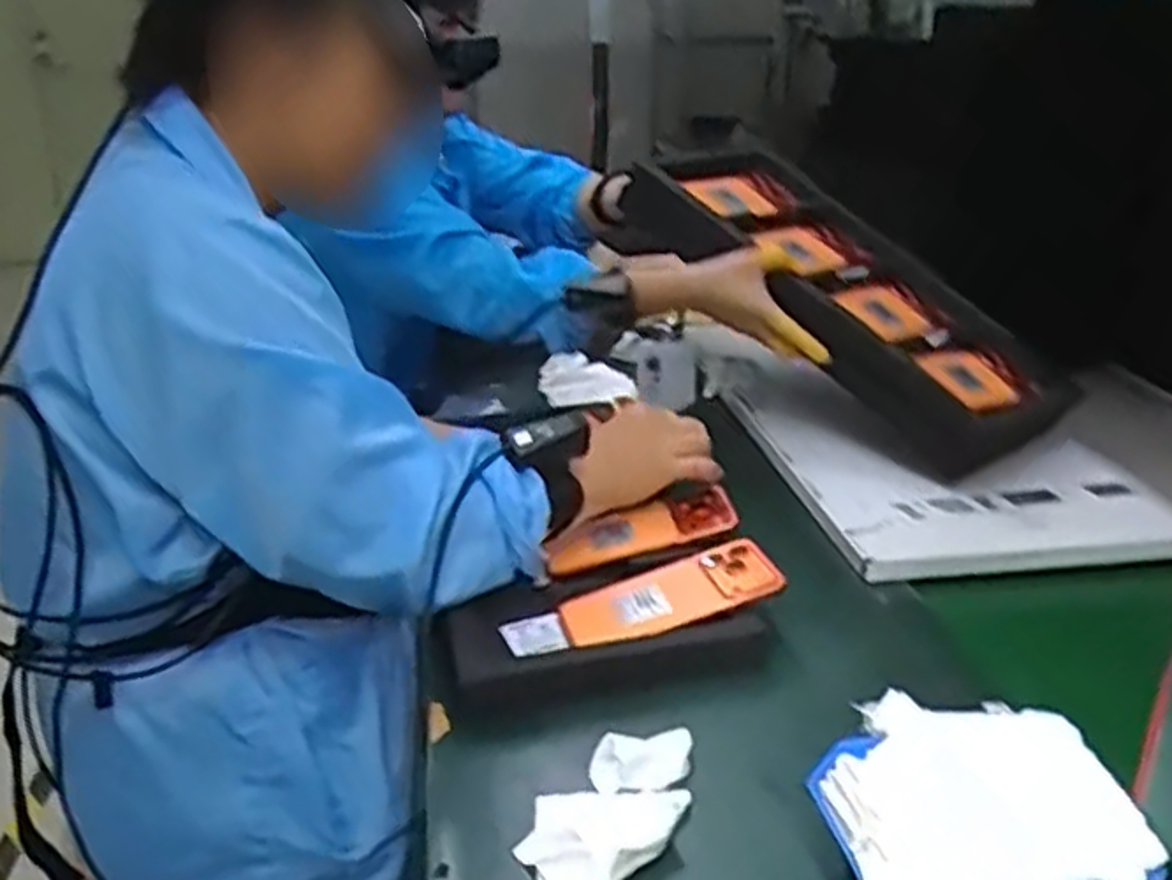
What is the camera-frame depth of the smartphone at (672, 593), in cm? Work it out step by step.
Edge pixels: (566, 635), (772, 561)
True span across the view ≈ 16.8 cm
Span in pixels = √((772 - 566)² + (635 - 561)²) = 219 px
Focal length ≈ 1050 px
Distance = focal length × true span / span in pixels = 1050 × 16.8 / 219 = 80.5 cm
